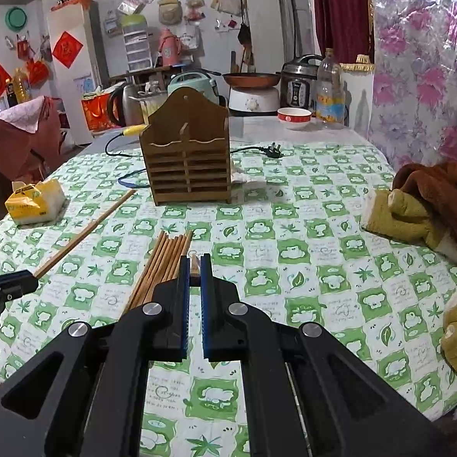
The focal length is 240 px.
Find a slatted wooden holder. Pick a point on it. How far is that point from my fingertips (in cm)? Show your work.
Where the fingertips would meet: at (198, 268), depth ~ 12.9 cm
Slatted wooden holder: at (185, 142), depth ~ 36.6 cm
Ahead = object depth - fingertip depth = 36.6 - 12.9 = 23.7 cm
Right of the fingertips ~ -1.7 cm
Down from the fingertips ~ -13.1 cm
Distance = sqrt(ahead**2 + right**2 + down**2) = sqrt(23.7**2 + (-1.7)**2 + (-13.1)**2) = 27.1 cm
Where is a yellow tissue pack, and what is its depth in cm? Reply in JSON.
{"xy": [31, 203], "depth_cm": 40.6}
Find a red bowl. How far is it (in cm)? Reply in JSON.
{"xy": [288, 114], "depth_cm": 69.5}
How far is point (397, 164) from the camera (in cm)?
52.1
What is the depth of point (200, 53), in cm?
211.0
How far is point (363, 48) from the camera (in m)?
0.488
